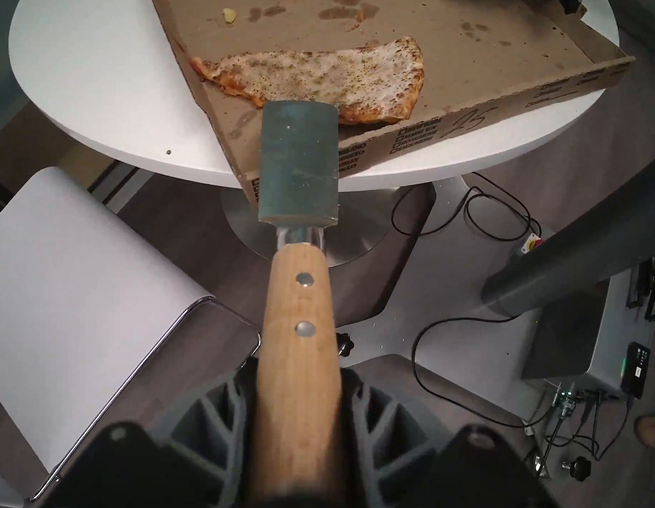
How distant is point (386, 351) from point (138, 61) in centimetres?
78.0

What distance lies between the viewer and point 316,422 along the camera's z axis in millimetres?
92

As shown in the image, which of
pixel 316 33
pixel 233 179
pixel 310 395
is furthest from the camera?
pixel 316 33

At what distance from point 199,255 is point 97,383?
58.1 cm

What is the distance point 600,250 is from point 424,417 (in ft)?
2.074

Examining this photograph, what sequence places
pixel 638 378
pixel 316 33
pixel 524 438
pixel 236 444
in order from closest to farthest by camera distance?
pixel 236 444, pixel 316 33, pixel 638 378, pixel 524 438

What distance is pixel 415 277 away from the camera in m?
0.940

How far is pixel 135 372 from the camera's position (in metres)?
0.479

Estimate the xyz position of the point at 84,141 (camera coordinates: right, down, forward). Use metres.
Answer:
(-0.231, -0.110, 0.302)

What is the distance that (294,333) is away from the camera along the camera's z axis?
0.383ft

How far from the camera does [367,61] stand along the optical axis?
0.307 m

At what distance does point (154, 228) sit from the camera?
103.3 centimetres

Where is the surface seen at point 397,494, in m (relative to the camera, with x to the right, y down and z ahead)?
(0.015, 0.051, 0.068)

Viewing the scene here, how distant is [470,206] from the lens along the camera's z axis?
1.031 meters

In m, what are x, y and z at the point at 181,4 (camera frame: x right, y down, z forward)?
(-0.160, -0.282, 0.355)

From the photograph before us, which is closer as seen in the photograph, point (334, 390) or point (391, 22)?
point (334, 390)

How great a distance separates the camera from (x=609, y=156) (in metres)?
1.278

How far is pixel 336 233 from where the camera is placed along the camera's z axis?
106.6 cm

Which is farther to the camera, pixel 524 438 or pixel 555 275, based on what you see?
pixel 524 438

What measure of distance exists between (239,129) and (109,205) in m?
0.969

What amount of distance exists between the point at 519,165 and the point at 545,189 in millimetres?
123

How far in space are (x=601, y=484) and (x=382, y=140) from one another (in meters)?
1.231

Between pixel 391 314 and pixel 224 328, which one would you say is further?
pixel 224 328
